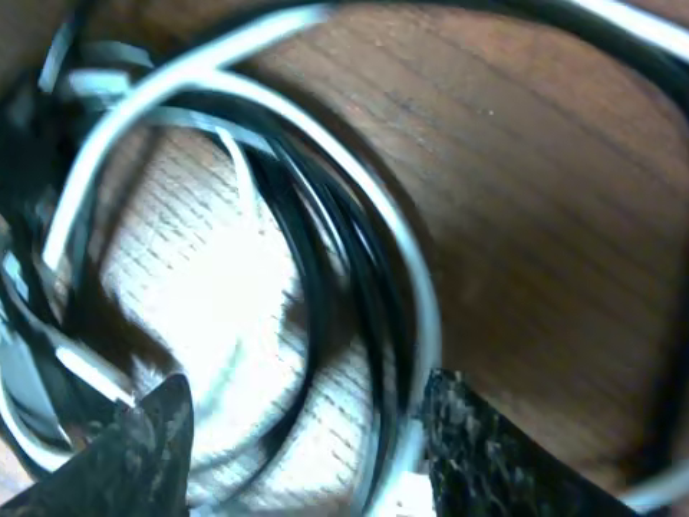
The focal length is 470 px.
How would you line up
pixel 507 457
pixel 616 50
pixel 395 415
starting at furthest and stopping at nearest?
pixel 395 415
pixel 616 50
pixel 507 457

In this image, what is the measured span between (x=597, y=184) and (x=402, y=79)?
0.043m

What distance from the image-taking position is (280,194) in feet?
0.354

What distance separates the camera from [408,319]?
0.107m

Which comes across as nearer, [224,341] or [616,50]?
[616,50]

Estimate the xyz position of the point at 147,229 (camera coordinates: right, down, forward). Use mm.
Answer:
(-52, -8, 119)

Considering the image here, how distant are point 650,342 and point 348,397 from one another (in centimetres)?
6.4

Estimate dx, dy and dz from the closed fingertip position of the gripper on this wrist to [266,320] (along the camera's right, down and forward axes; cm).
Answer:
(-1.0, -1.9, 2.1)

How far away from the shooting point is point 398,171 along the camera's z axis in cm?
10.2

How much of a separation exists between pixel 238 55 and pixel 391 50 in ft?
0.114

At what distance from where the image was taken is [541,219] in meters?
0.098

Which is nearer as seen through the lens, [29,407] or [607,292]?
[607,292]

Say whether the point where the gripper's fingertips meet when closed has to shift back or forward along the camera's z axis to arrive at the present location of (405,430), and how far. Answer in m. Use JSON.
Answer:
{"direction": "forward", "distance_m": 0.018}

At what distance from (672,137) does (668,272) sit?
2.5cm

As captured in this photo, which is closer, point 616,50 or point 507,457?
point 507,457

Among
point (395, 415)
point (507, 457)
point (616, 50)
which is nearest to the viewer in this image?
point (507, 457)

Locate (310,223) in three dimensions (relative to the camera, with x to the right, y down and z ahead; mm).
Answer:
(-8, -8, 108)

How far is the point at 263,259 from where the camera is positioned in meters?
0.113

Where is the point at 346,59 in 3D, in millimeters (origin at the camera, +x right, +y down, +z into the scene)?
(0, -43, 100)

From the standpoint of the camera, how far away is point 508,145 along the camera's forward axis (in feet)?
0.316

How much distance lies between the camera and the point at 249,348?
0.388ft

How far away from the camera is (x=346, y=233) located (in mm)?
107

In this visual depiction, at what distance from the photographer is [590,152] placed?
93mm

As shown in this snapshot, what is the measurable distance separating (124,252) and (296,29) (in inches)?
2.85

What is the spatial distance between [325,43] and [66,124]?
0.073 metres

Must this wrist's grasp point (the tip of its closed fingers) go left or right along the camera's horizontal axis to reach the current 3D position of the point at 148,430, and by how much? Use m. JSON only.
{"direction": "left", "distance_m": 0.024}

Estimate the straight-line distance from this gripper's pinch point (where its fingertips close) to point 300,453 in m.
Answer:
0.031
